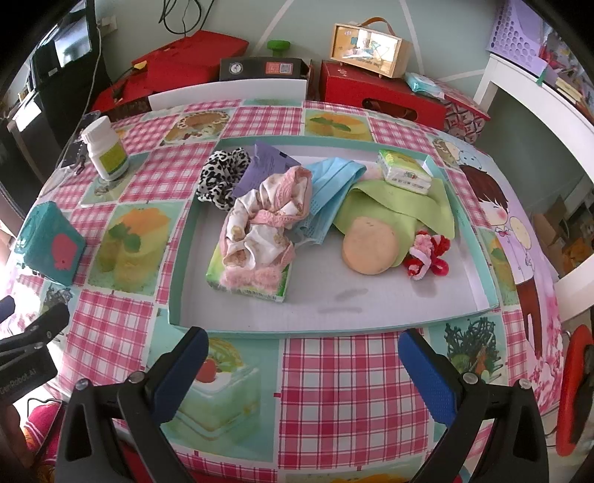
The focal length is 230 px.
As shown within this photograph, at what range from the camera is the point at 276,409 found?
0.467ft

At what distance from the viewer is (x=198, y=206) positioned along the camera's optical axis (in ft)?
0.67

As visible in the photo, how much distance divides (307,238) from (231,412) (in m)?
0.15

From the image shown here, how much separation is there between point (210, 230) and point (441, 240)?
0.23 metres

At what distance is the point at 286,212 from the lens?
0.16m

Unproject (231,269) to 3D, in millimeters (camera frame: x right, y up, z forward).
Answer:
(-47, -5, 149)

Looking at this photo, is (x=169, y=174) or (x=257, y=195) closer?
(x=257, y=195)

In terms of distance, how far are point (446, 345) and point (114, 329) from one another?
319mm

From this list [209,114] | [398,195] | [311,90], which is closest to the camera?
[398,195]

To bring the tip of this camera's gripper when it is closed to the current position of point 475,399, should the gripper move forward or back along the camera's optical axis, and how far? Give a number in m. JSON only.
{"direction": "back", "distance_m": 0.081}

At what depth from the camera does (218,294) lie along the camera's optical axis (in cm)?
18.3

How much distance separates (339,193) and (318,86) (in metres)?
0.55

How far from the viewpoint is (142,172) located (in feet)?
0.87

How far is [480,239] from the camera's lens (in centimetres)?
23.7

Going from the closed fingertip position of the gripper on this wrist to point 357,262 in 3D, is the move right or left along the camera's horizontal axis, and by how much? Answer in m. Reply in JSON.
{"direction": "right", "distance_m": 0.047}

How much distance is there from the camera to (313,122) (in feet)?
1.09

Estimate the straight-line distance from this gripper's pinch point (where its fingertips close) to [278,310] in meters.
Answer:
0.06

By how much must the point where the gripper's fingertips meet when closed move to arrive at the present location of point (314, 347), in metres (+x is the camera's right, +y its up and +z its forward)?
(0.009, -0.031, 0.040)

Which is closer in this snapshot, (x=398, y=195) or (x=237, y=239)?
(x=237, y=239)

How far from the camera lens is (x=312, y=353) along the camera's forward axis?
6.60 inches

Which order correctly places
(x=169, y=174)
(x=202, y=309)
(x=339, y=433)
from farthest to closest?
(x=169, y=174) → (x=202, y=309) → (x=339, y=433)

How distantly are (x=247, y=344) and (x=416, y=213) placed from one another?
0.640 ft

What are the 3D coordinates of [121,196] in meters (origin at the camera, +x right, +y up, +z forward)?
(-0.254, 0.092, 0.239)

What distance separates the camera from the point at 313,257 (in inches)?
8.09

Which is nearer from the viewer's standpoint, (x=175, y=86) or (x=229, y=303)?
(x=229, y=303)

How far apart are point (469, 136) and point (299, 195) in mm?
736

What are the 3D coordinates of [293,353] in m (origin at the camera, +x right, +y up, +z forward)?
(-0.006, -0.071, 0.166)
